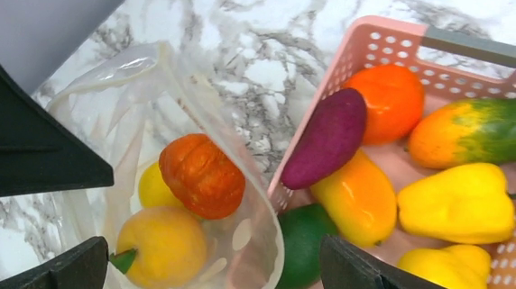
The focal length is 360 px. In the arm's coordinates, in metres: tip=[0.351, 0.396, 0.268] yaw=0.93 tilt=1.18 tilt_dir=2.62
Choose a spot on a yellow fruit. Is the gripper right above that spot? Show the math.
Yellow fruit: pixel (161, 244)
Where the gripper would land: (281, 279)
Offset right in the image ≈ -0.083 m
Offset up in the image ≈ 0.023 m
Image right, in the arm's axes = (cos(yaw), sin(yaw)) = (cos(0.93), sin(0.93)) = (0.598, 0.802)
Image up, in the arm's axes = (-sin(yaw), cos(yaw)) = (-0.802, 0.598)
Move = offset right * image right + offset up * image up = -0.083 * (0.598, 0.802) + 0.023 * (-0.802, 0.598) = (-0.068, -0.053) m
New position = tip + move = (0.351, 0.396) + (-0.068, -0.053) = (0.283, 0.343) m
Distance to move = sqrt((-0.068)^2 + (-0.053)^2) = 0.086 m
Lined up (within 0.02 m)? 0.086 >= 0.02, so no
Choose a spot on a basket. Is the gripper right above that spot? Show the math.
Basket: pixel (376, 40)
Where the gripper would land: (281, 279)
Offset right in the image ≈ 0.114 m
Offset up in the image ≈ 0.221 m
Image right, in the arm's axes = (cos(yaw), sin(yaw)) = (cos(0.93), sin(0.93)) = (0.598, 0.802)
Image up, in the arm's axes = (-sin(yaw), cos(yaw)) = (-0.802, 0.598)
Move = offset right * image right + offset up * image up = 0.114 * (0.598, 0.802) + 0.221 * (-0.802, 0.598) = (-0.109, 0.224) m
New position = tip + move = (0.351, 0.396) + (-0.109, 0.224) = (0.242, 0.620) m
Distance to move = sqrt((-0.109)^2 + 0.224^2) = 0.249 m
Lined up (within 0.02 m)? 0.249 >= 0.02, so no
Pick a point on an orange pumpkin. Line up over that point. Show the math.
Orange pumpkin: pixel (200, 175)
Where the gripper would land: (281, 279)
Offset right in the image ≈ -0.042 m
Offset up in the image ≈ 0.071 m
Image right, in the arm's axes = (cos(yaw), sin(yaw)) = (cos(0.93), sin(0.93)) = (0.598, 0.802)
Image up, in the arm's axes = (-sin(yaw), cos(yaw)) = (-0.802, 0.598)
Move = offset right * image right + offset up * image up = -0.042 * (0.598, 0.802) + 0.071 * (-0.802, 0.598) = (-0.082, 0.009) m
New position = tip + move = (0.351, 0.396) + (-0.082, 0.009) = (0.269, 0.405) m
Distance to move = sqrt((-0.082)^2 + 0.009^2) = 0.082 m
Lined up already (within 0.02 m)? 0.082 >= 0.02, so no
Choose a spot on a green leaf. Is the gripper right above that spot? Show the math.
Green leaf: pixel (122, 260)
Where the gripper would land: (281, 279)
Offset right in the image ≈ -0.114 m
Offset up in the image ≈ 0.010 m
Image right, in the arm's axes = (cos(yaw), sin(yaw)) = (cos(0.93), sin(0.93)) = (0.598, 0.802)
Image up, in the arm's axes = (-sin(yaw), cos(yaw)) = (-0.802, 0.598)
Move = offset right * image right + offset up * image up = -0.114 * (0.598, 0.802) + 0.010 * (-0.802, 0.598) = (-0.076, -0.085) m
New position = tip + move = (0.351, 0.396) + (-0.076, -0.085) = (0.275, 0.311) m
Distance to move = sqrt((-0.076)^2 + (-0.085)^2) = 0.114 m
Lined up (within 0.02 m)? 0.114 >= 0.02, so no
